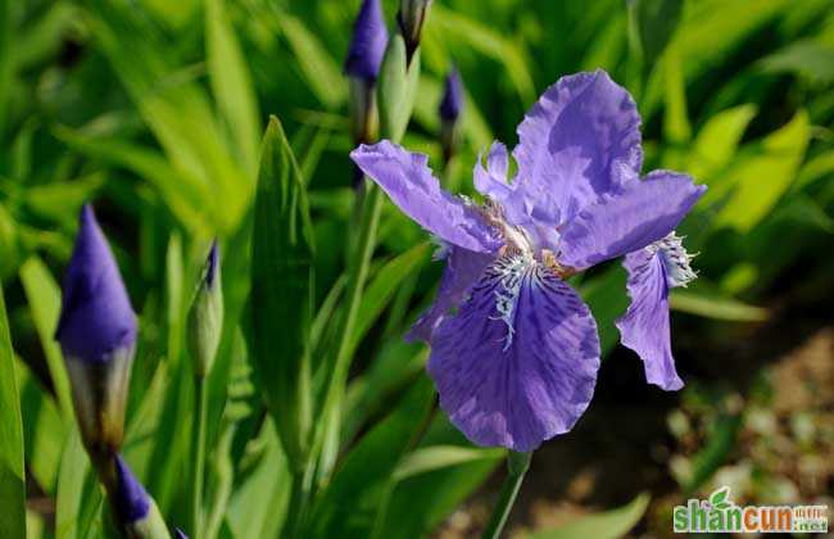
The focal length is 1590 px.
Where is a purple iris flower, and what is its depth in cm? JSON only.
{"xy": [531, 256], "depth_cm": 43.0}
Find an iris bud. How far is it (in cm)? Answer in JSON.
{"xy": [96, 338], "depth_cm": 38.1}
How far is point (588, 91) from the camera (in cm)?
44.0
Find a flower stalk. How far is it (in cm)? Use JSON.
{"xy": [365, 243], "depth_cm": 48.1}
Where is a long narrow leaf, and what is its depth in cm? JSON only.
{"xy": [282, 291], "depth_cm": 49.7}
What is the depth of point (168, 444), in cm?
53.0
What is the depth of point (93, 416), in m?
0.394
